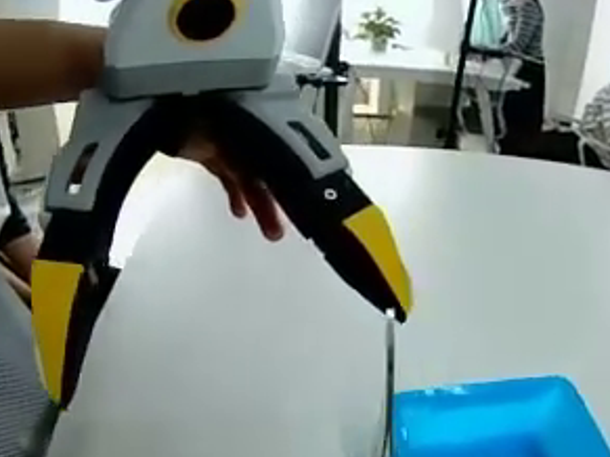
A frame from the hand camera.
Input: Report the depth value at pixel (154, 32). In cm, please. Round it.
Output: 16
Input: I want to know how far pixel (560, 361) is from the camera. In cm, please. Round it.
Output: 31
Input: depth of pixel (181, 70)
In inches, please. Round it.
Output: 7
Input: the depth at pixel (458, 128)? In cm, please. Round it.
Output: 229
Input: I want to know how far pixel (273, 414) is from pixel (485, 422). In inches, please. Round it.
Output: 6
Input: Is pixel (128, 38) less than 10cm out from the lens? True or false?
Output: false
